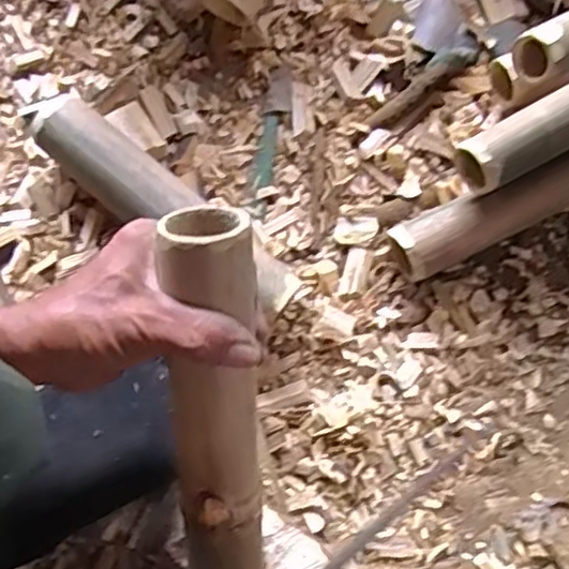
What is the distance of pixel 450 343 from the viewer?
23.10 inches

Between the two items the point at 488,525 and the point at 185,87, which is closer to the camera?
the point at 488,525

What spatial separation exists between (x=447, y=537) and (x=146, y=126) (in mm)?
428

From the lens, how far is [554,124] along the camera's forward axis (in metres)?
0.54

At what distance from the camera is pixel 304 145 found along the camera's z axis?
62.6 centimetres

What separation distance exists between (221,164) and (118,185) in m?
0.11

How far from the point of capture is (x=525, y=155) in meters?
0.54

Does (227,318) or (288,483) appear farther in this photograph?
(288,483)

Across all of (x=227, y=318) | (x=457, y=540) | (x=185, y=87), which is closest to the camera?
(x=227, y=318)

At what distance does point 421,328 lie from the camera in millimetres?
591

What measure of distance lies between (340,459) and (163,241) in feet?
0.89

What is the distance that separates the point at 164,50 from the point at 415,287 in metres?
0.31

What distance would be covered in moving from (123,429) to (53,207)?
0.22 m

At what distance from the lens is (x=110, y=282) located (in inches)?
14.87

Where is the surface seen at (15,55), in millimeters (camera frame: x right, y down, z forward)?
(-244, -208, 626)

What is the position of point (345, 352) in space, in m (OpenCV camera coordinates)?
(0.051, 0.057, 0.586)

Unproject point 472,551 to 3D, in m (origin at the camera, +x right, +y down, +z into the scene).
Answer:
(0.148, 0.212, 0.554)

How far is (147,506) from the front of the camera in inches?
20.37

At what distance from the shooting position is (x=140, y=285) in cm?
38.0

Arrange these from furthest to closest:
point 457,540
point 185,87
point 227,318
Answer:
point 185,87
point 457,540
point 227,318

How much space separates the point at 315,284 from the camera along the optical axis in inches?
23.29

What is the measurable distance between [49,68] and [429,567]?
0.54 m
